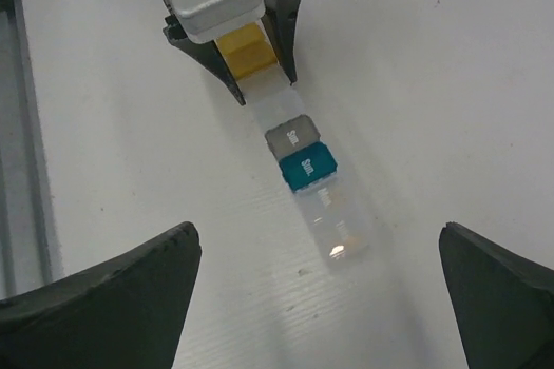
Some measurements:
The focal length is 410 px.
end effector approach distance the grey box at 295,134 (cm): 15.3
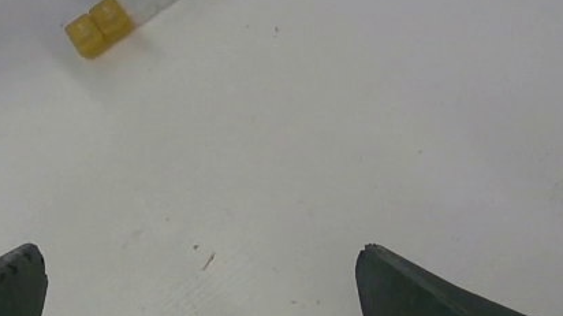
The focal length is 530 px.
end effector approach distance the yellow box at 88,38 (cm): 35.5
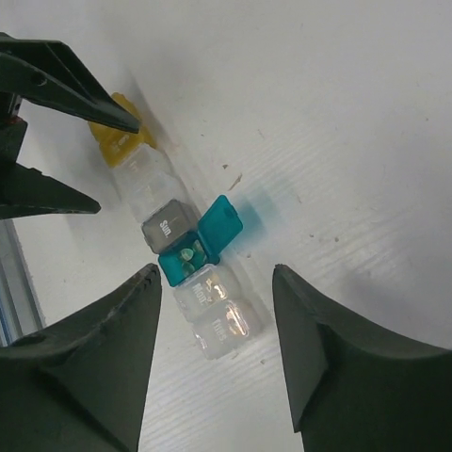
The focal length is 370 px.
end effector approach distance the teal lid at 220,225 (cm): 7.6
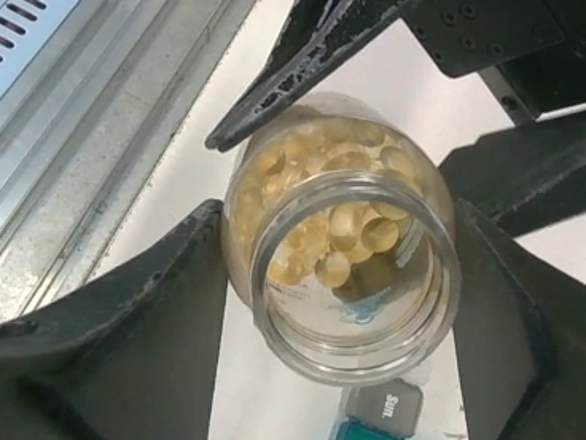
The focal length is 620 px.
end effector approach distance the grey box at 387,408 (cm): 2.1
